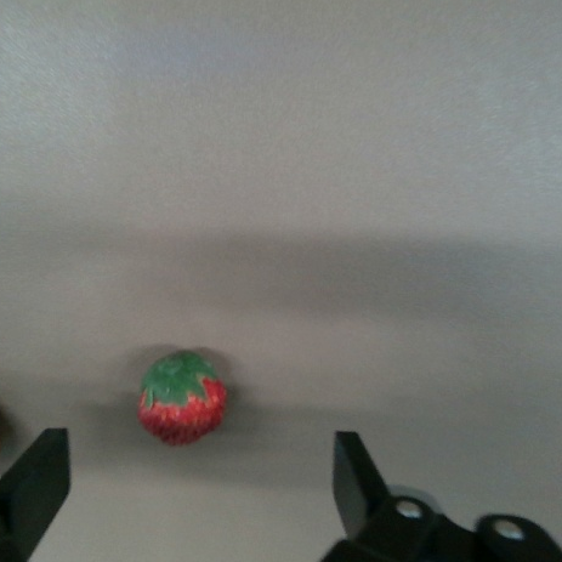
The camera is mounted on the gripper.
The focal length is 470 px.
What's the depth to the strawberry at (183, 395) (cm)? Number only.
16.9
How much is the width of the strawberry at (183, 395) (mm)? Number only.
32
